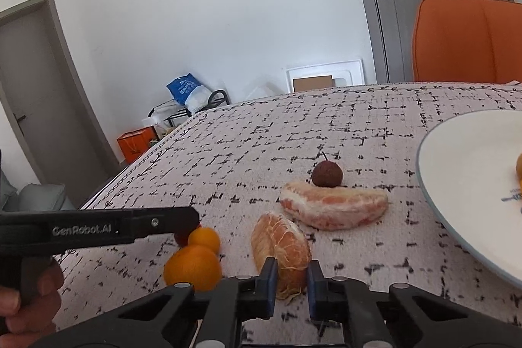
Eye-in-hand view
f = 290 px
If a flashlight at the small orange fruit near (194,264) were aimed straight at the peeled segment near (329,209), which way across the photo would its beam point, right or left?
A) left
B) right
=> B
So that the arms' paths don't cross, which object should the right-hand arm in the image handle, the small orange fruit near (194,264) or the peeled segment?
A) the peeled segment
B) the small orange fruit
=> A
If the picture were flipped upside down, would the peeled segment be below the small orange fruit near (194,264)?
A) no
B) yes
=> B
